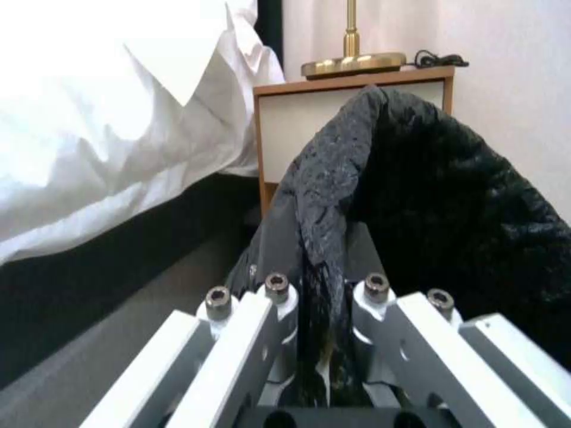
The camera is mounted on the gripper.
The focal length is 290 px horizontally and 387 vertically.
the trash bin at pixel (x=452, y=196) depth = 18.4 cm
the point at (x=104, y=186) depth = 38.8 cm
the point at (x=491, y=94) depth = 69.6 cm
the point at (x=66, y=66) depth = 34.8 cm
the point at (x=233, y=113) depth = 53.2 cm
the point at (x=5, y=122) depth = 29.7 cm
